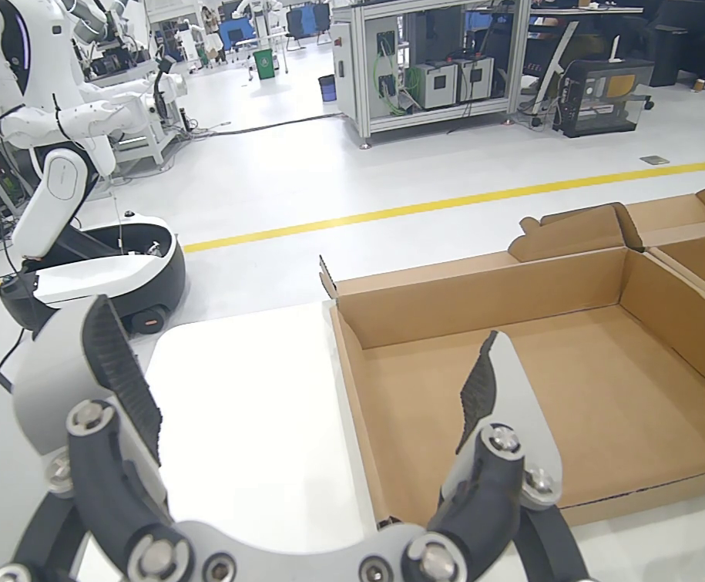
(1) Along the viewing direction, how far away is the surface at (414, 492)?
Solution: Looks like 0.28m.
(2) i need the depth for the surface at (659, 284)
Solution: I'd say 0.39m.
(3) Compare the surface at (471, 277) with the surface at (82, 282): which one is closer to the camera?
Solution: The surface at (471, 277) is in front.
